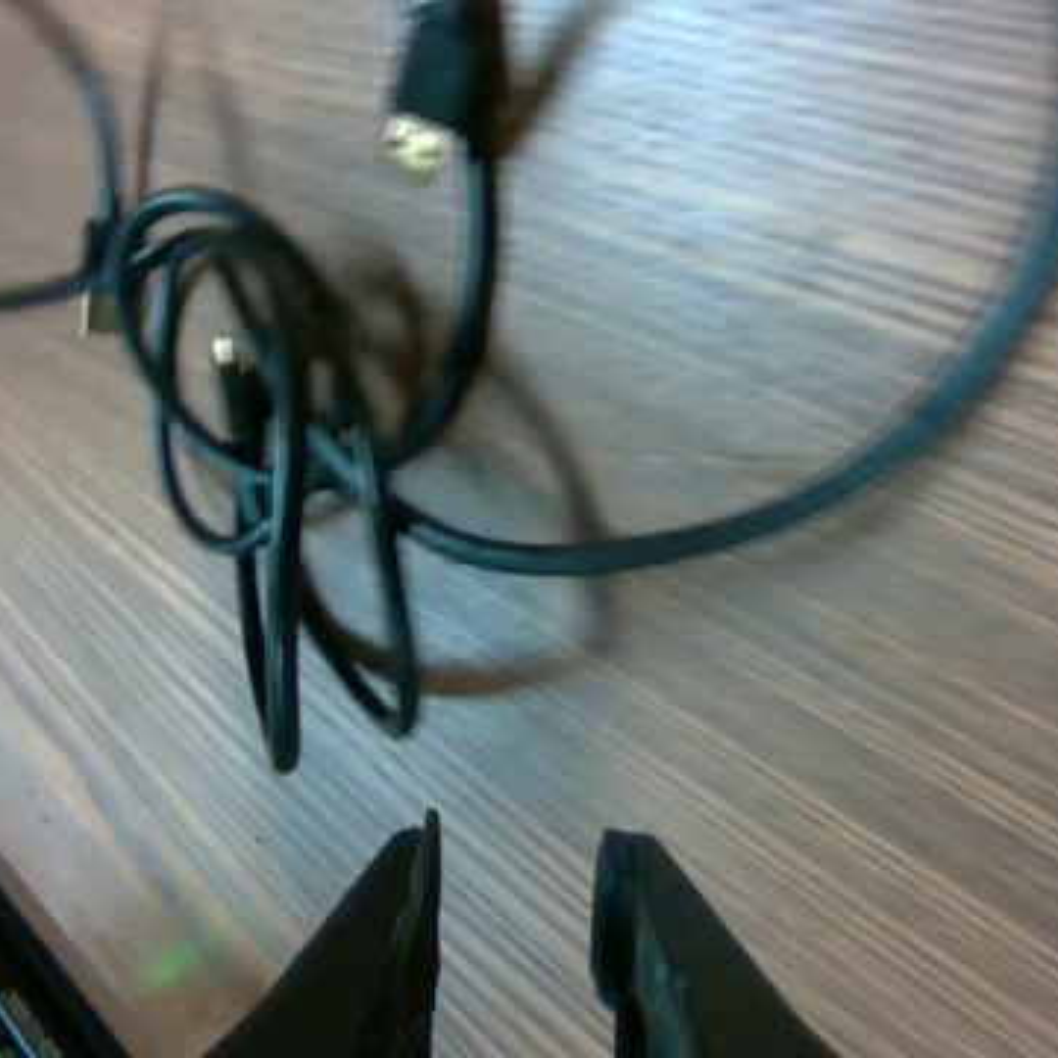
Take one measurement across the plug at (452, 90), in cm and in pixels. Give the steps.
True size ≈ 1.9 cm
Edges: (398, 79), (490, 98)
Size in pixels = sqrt((490 - 398)^2 + (98 - 79)^2) = 94 px
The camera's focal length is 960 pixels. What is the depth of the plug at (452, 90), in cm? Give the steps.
Depth = focal length * true size / size in pixels = 960 * 1.9 / 94 = 19.4 cm
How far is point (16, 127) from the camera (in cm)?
30.3
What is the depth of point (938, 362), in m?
0.147
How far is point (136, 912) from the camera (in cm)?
34.4
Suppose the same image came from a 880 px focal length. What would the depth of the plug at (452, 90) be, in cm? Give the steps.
Depth = focal length * true size / size in pixels = 880 * 1.9 / 94 = 17.8 cm
